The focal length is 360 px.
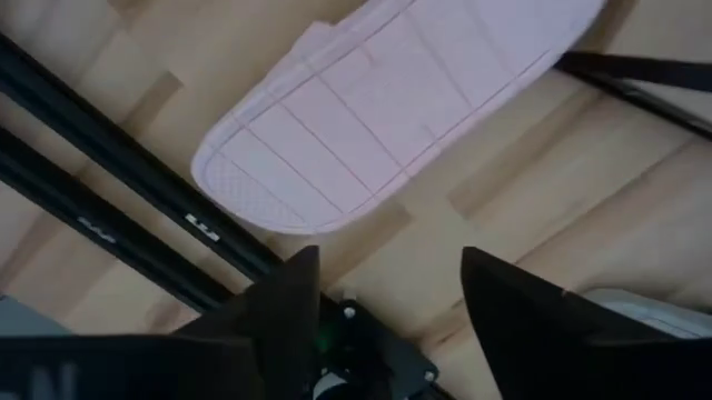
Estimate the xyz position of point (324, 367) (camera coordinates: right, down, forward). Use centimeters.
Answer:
(-2.9, 14.0, 30.5)

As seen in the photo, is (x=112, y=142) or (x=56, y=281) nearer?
(x=112, y=142)

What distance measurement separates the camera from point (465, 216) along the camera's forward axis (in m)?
0.294

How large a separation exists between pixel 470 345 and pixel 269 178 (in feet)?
0.885

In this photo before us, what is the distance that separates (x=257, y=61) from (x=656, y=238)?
0.362 meters

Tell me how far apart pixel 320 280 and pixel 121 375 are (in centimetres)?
28.1

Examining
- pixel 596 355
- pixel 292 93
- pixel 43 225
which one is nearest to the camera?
pixel 596 355

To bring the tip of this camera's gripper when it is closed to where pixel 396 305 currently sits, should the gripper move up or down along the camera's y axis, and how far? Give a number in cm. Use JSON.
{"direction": "down", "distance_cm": 7.4}

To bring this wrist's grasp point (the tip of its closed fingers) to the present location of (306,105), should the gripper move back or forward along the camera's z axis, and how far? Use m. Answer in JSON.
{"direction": "forward", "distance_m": 0.075}

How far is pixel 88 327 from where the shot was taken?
0.315 metres

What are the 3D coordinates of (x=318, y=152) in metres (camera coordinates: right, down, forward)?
(-0.022, -0.028, 0.198)

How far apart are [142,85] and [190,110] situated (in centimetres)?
3.3

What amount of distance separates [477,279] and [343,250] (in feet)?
0.699

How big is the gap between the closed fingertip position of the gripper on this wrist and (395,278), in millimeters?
213

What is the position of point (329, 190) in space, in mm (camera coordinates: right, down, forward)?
(-17, -7, 211)

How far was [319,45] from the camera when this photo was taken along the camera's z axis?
0.574 feet

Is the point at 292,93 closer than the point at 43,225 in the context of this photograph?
Yes

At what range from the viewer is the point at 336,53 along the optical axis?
6.93 inches

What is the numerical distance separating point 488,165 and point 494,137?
0.86 inches

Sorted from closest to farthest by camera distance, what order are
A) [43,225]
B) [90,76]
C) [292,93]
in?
[292,93], [90,76], [43,225]

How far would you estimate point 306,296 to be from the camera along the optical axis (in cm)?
8.6

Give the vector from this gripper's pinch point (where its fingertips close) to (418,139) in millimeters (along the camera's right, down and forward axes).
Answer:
(24, -55, 92)

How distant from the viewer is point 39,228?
0.271 m

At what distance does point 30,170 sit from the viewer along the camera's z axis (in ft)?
0.791

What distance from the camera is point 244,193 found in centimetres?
21.0

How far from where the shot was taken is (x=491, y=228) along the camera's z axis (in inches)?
11.82
